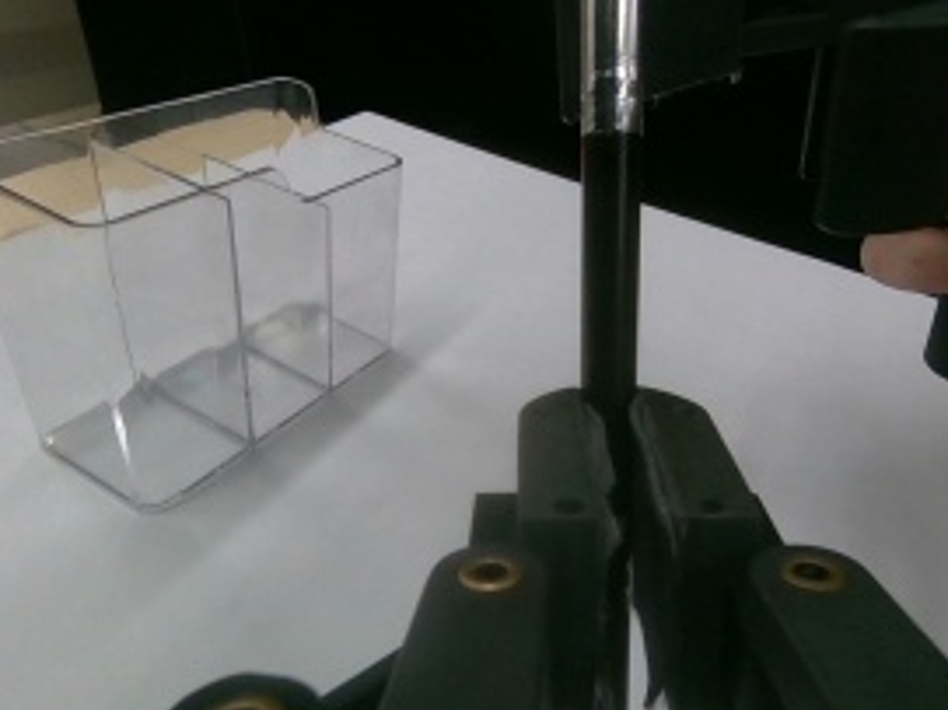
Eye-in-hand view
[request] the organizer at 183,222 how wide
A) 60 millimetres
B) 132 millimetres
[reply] B
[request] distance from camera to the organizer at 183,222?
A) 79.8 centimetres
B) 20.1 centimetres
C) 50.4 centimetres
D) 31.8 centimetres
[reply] B
